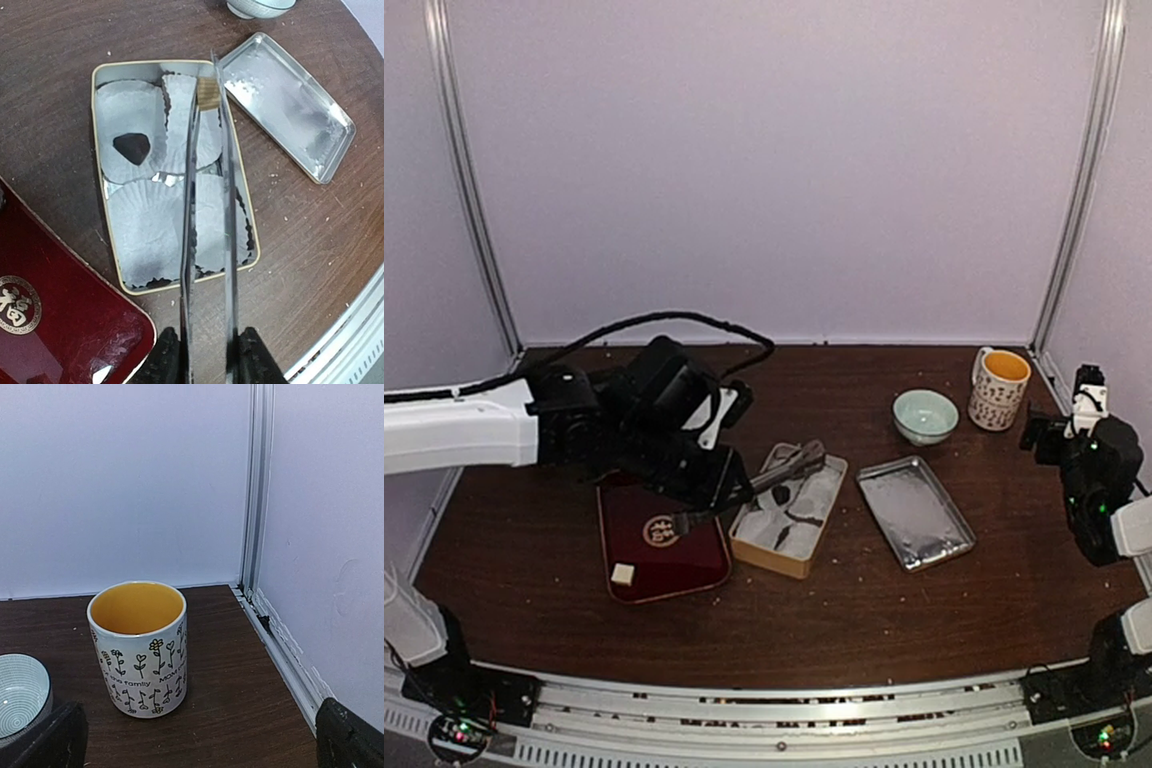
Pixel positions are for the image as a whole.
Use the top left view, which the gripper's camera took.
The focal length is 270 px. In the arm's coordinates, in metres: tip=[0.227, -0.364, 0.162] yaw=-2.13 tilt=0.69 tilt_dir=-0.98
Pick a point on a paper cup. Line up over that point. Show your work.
Paper cup: at (123, 112)
Going straight down, the gripper lands at: (159, 291)
Offset right in the image ≈ -0.041 m
Offset up in the image ≈ 0.163 m
Image right, in the arm's axes = (cos(yaw), sin(yaw)) = (cos(-2.13), sin(-2.13)) = (-0.531, -0.848)
Image up, in the arm's axes = (-sin(yaw), cos(yaw)) = (0.848, -0.531)
Move = offset right × image right + offset up × image up = -0.041 × (-0.531, -0.848) + 0.163 × (0.848, -0.531) = (0.160, -0.052) m
Goal = tip + move = (0.227, -0.364) + (0.160, -0.052) = (0.387, -0.416) m
Distance to move = √(0.160² + (-0.052)²) = 0.168 m
Lined up before the move (within 0.02 m)? 0.168 ≥ 0.02, so no
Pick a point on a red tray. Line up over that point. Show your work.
Red tray: at (79, 320)
Going straight down, the gripper lands at: (159, 291)
Offset right in the image ≈ -0.071 m
Offset up in the image ≈ -0.032 m
Image right, in the arm's axes = (cos(yaw), sin(yaw)) = (cos(-2.13), sin(-2.13)) = (-0.531, -0.848)
Image up, in the arm's axes = (-sin(yaw), cos(yaw)) = (0.848, -0.531)
Move = offset right × image right + offset up × image up = -0.071 × (-0.531, -0.848) + (-0.032) × (0.848, -0.531) = (0.011, 0.077) m
Goal = tip + move = (0.227, -0.364) + (0.011, 0.077) = (0.238, -0.287) m
Distance to move = √(0.011² + 0.077²) = 0.078 m
Lined up before the move (within 0.02 m)? 0.078 ≥ 0.02, so no
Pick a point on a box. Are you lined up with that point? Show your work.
Box: at (143, 216)
Going straight down, the gripper lands at: (159, 291)
Offset right in the image ≈ -0.013 m
Offset up in the image ≈ 0.065 m
Image right, in the arm's axes = (cos(yaw), sin(yaw)) = (cos(-2.13), sin(-2.13)) = (-0.531, -0.848)
Image up, in the arm's axes = (-sin(yaw), cos(yaw)) = (0.848, -0.531)
Move = offset right × image right + offset up × image up = -0.013 × (-0.531, -0.848) + 0.065 × (0.848, -0.531) = (0.062, -0.023) m
Goal = tip + move = (0.227, -0.364) + (0.062, -0.023) = (0.289, -0.387) m
Distance to move = √(0.062² + (-0.023)²) = 0.066 m
Lined up (within 0.02 m)? 0.066 ≥ 0.02, so no
